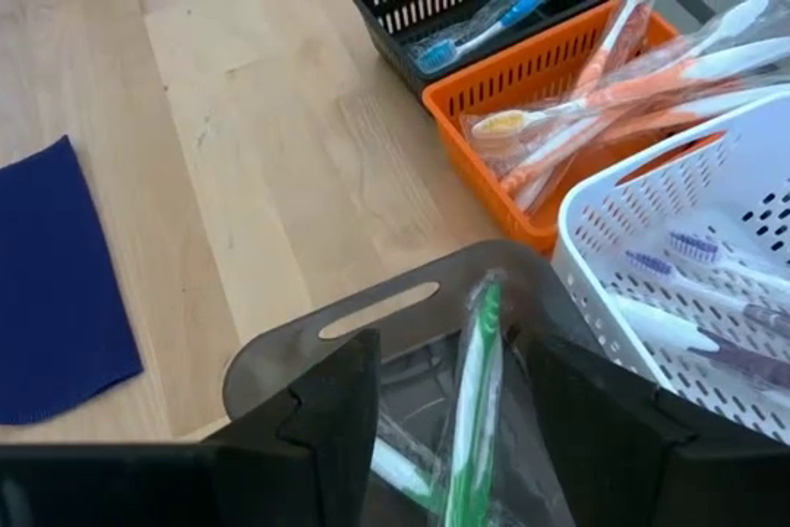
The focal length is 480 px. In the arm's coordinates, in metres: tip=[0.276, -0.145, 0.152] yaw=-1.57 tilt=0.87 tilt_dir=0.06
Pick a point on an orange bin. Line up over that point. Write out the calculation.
Orange bin: at (528, 73)
Going straight down, the gripper lands at: (449, 435)
Gap right in the image ≈ 0.057 m
Gap up in the image ≈ 0.208 m
Image right, in the arm's axes = (cos(yaw), sin(yaw)) = (cos(-1.57), sin(-1.57)) = (0.001, -1.000)
Image up, in the arm's axes = (-sin(yaw), cos(yaw)) = (1.000, 0.001)
Move = gap right × image right + gap up × image up = 0.057 × (0.001, -1.000) + 0.208 × (1.000, 0.001) = (0.208, -0.057) m
New position = tip + move = (0.276, -0.145) + (0.208, -0.057) = (0.484, -0.202) m
Distance to move = √(0.208² + (-0.057)²) = 0.216 m
Already lined up (within 0.02 m)? 0.216 ≥ 0.02, so no
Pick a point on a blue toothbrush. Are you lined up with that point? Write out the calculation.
Blue toothbrush: at (444, 51)
Going straight down, the gripper lands at: (449, 435)
Gap right in the image ≈ 0.007 m
Gap up in the image ≈ 0.246 m
Image right, in the arm's axes = (cos(yaw), sin(yaw)) = (cos(-1.57), sin(-1.57)) = (0.001, -1.000)
Image up, in the arm's axes = (-sin(yaw), cos(yaw)) = (1.000, 0.001)
Move = gap right × image right + gap up × image up = 0.007 × (0.001, -1.000) + 0.246 × (1.000, 0.001) = (0.246, -0.007) m
New position = tip + move = (0.276, -0.145) + (0.246, -0.007) = (0.522, -0.152) m
Distance to move = √(0.246² + (-0.007)²) = 0.246 m
Lined up (within 0.02 m)? 0.246 ≥ 0.02, so no
